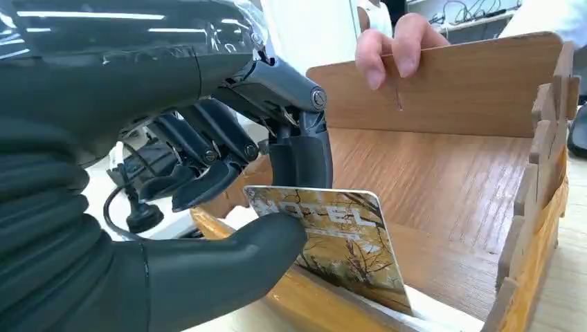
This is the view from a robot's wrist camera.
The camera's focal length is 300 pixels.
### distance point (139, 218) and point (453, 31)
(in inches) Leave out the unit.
87.9

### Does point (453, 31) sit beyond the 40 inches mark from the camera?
yes

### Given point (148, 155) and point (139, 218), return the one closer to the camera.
point (139, 218)

